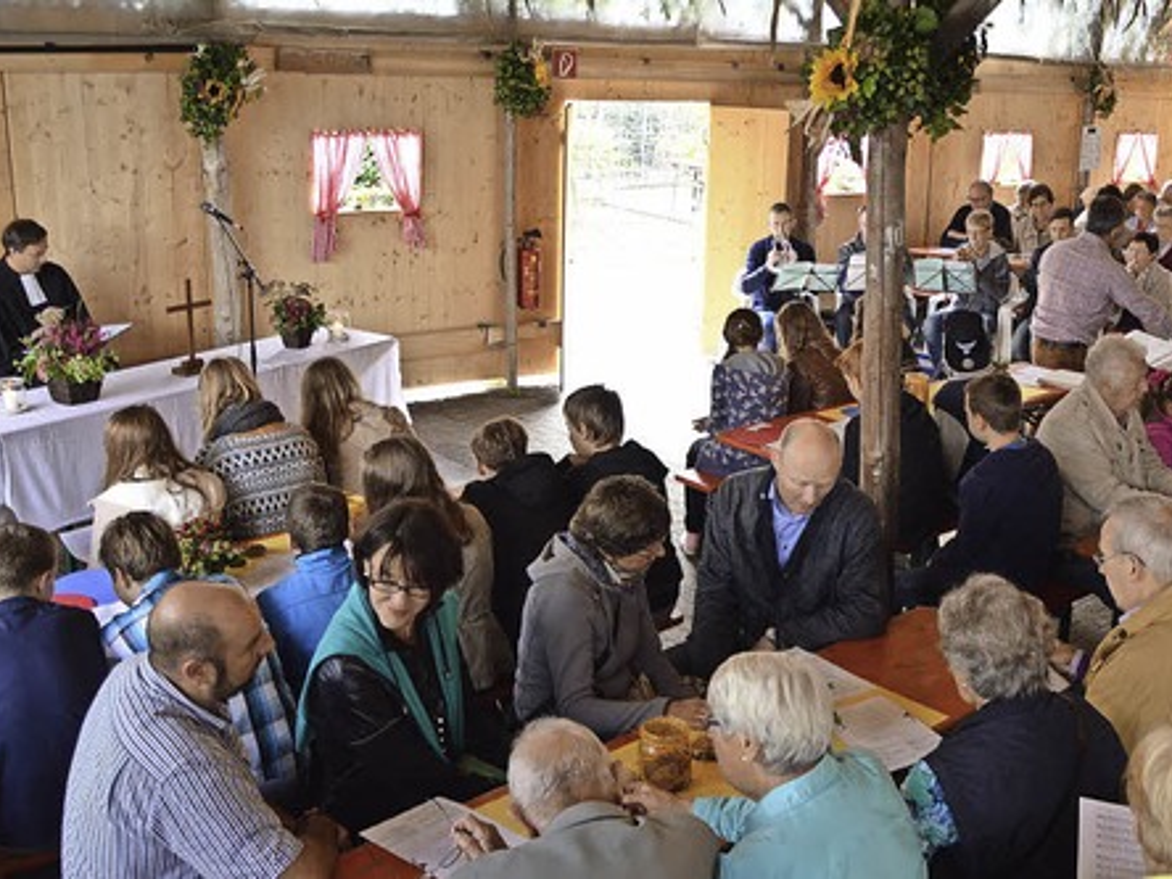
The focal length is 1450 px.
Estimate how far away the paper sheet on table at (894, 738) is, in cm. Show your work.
Edges: (840, 707), (920, 760)
Physical size ~ 26.3 cm
Apparent size = sqrt((920 - 840)**2 + (760 - 707)**2) = 96 px
Depth = focal length * physical size / apparent size = 1450 * 26.3 / 96 = 397.2 cm
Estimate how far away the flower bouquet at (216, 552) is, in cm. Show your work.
Edges: (178, 551), (248, 551)
Physical size ~ 25.3 cm
Apparent size = 248 - 178 = 70 px
Depth = focal length * physical size / apparent size = 1450 * 25.3 / 70 = 524.1 cm
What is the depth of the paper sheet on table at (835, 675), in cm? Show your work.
Edges: (784, 650), (865, 695)
Physical size ~ 27.7 cm
Apparent size = sqrt((865 - 784)**2 + (695 - 650)**2) = 93 px
Depth = focal length * physical size / apparent size = 1450 * 27.7 / 93 = 431.9 cm
